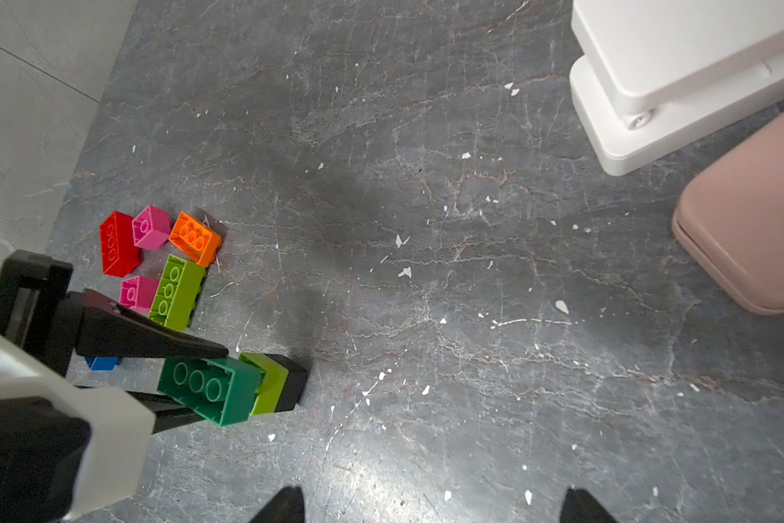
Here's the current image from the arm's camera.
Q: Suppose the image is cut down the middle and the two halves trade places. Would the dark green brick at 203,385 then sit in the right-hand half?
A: yes
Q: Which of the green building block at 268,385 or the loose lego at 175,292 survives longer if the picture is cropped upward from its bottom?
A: the loose lego
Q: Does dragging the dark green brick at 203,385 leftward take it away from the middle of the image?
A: yes
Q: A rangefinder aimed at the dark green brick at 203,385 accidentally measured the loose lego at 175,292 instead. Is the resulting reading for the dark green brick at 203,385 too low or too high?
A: too high
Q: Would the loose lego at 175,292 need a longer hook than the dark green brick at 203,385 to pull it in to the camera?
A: yes
